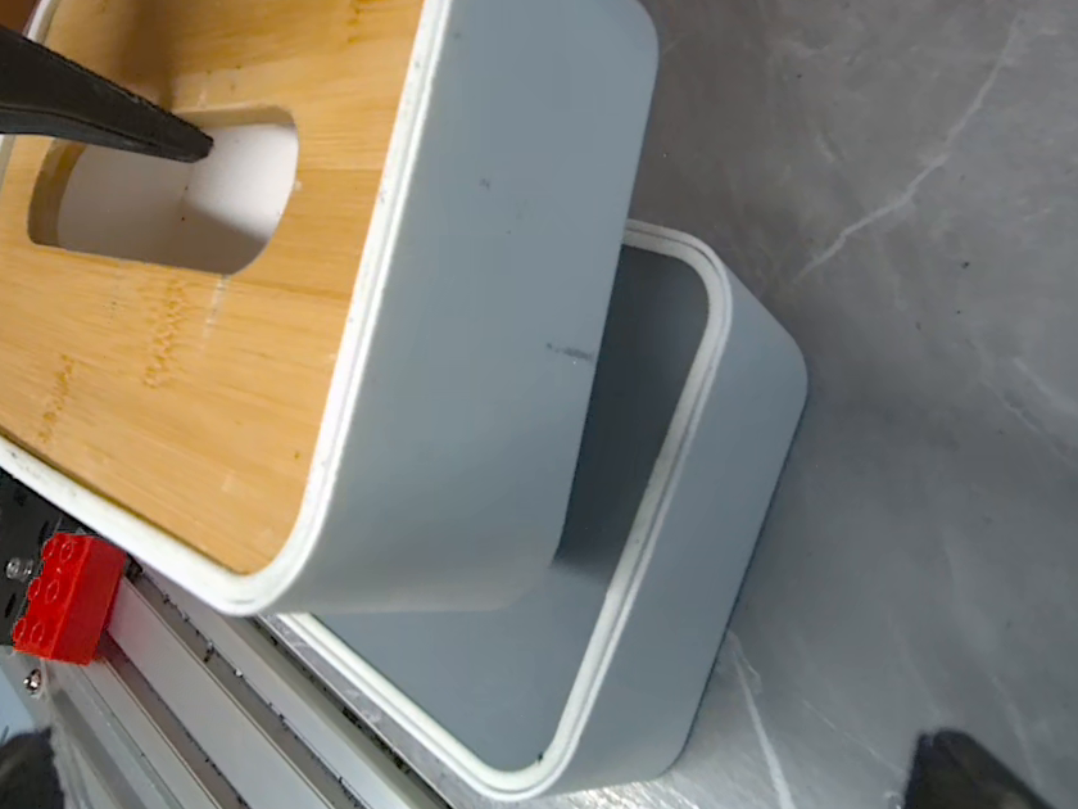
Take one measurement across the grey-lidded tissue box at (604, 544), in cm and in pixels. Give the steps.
Real size ≈ 12.7 cm
Edge pixels: (427, 744), (791, 335)
Size in pixels = sqrt((791 - 427)^2 + (744 - 335)^2) = 548 px
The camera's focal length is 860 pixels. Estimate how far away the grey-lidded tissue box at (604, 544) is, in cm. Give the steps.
Depth = focal length * real size / size in pixels = 860 * 12.7 / 548 = 19.9 cm
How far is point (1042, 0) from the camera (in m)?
0.232
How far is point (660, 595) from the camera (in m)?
0.194
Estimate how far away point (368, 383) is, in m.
0.127
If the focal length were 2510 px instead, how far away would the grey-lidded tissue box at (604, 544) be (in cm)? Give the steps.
Depth = focal length * real size / size in pixels = 2510 * 12.7 / 548 = 58.2 cm
